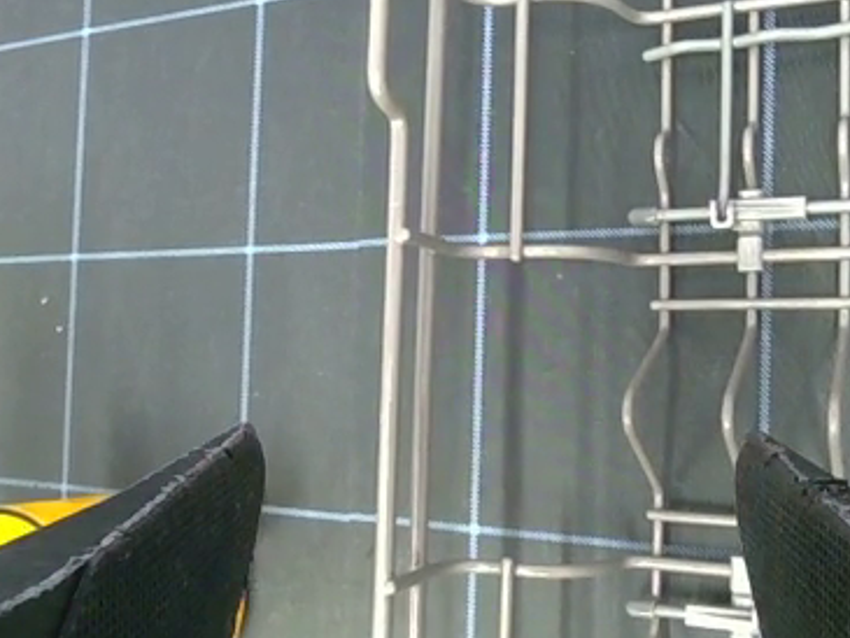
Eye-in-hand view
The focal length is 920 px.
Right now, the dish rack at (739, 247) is 17 cm from the gripper tips.
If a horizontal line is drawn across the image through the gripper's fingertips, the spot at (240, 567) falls below it.
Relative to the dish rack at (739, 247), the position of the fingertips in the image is lower.
